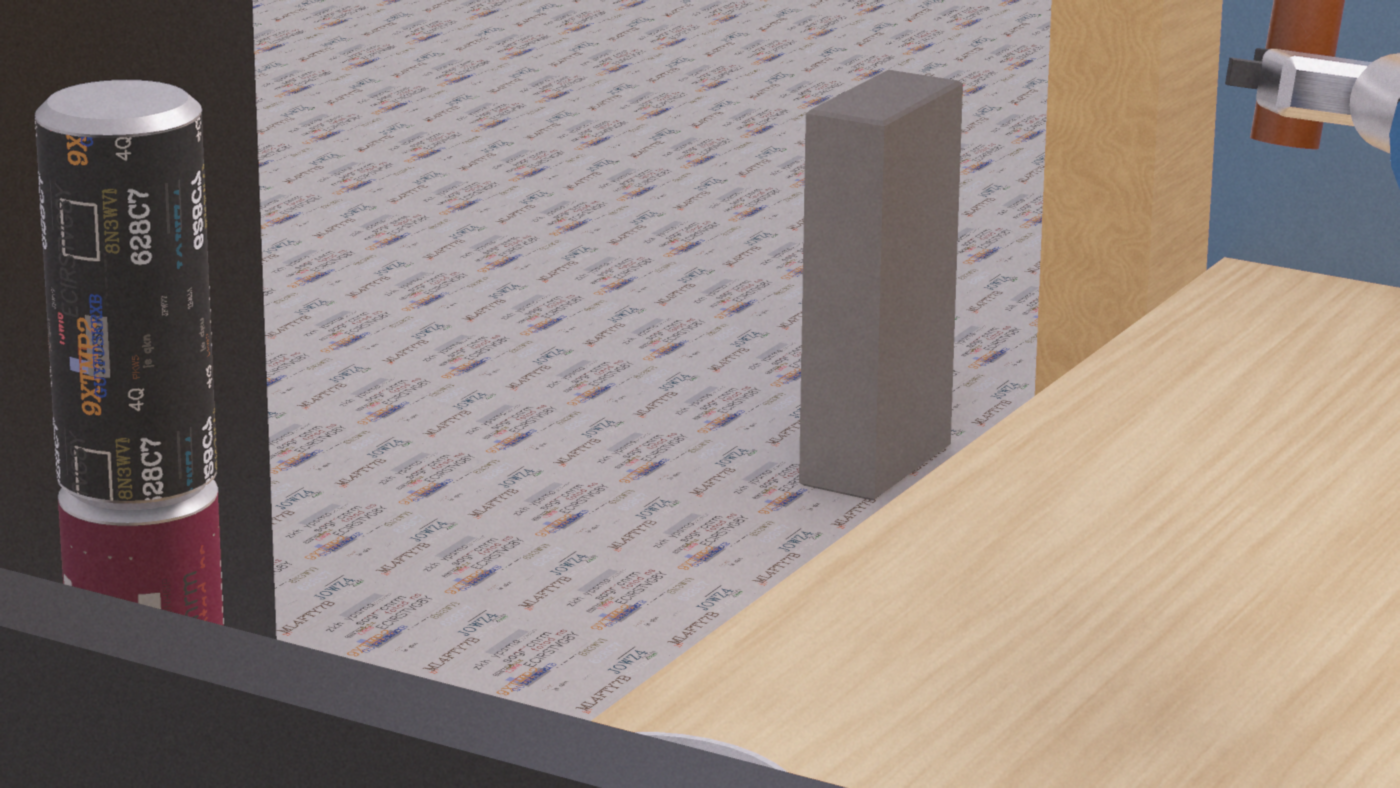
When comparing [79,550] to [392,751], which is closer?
[392,751]

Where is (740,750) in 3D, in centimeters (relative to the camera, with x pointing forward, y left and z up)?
(154.8, -1.7, -15.3)

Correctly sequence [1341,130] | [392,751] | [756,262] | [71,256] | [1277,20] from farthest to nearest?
[756,262] → [1341,130] → [1277,20] → [71,256] → [392,751]

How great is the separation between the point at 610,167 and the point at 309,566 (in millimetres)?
1374

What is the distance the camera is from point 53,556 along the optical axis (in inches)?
112.94

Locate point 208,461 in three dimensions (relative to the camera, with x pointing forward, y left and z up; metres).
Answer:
(1.200, 0.163, -0.022)

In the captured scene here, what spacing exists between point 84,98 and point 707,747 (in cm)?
50.5

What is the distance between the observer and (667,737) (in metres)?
1.560

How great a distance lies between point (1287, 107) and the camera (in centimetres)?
155.1

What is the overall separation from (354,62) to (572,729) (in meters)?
4.790

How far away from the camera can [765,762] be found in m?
1.537

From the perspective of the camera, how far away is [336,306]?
4.320 metres

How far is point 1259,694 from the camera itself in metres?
1.713

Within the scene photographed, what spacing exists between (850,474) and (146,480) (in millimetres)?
2601

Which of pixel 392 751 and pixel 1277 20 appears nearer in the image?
pixel 392 751

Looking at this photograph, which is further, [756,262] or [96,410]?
[756,262]

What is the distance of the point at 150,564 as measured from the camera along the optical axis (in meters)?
1.197

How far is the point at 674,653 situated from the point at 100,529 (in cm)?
222.9

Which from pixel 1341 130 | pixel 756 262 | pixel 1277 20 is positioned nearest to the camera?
pixel 1277 20

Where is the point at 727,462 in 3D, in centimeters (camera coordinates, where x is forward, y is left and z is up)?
(386.0, -2.9, -7.3)

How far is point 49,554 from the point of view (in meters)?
2.864

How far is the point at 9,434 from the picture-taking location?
9.160ft

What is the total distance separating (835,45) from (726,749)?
3.953 meters
